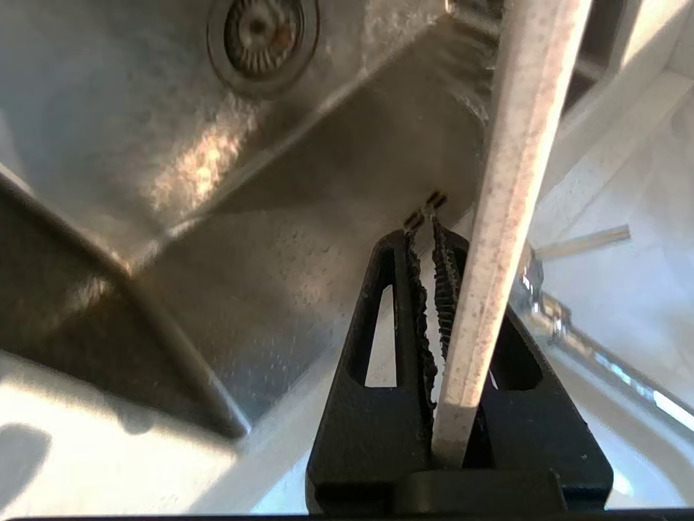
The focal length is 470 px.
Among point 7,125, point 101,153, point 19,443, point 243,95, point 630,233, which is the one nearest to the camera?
point 19,443

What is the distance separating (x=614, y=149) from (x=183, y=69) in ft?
1.556

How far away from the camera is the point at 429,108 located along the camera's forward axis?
1.595 feet

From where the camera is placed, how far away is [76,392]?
212 millimetres

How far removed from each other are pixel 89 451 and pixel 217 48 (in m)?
0.315

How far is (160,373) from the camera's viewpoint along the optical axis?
1.164 feet

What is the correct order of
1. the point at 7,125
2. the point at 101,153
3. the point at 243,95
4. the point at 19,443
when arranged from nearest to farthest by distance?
1. the point at 19,443
2. the point at 7,125
3. the point at 101,153
4. the point at 243,95

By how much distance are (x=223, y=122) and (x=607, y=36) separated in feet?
1.253

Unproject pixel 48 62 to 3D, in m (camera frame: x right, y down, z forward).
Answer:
(-0.197, -0.131, 0.319)

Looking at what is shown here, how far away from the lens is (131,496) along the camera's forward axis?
0.273 m

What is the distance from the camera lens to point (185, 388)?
0.371 metres

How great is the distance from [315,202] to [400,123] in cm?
12.5

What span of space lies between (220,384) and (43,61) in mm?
261

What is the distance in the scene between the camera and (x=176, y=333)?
1.358 ft

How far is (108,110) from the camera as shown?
36.3cm

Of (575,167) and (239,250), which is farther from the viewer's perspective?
(575,167)

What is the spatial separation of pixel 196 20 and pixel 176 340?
0.260 m

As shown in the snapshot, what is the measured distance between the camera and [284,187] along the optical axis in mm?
469

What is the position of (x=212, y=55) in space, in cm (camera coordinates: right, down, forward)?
(-11.1, -17.1, 39.4)

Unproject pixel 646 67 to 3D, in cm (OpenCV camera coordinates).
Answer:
(34.7, -22.4, 51.1)

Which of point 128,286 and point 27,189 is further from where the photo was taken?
point 128,286

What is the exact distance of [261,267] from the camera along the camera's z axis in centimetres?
43.4

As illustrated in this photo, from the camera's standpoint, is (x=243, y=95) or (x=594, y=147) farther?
(x=594, y=147)
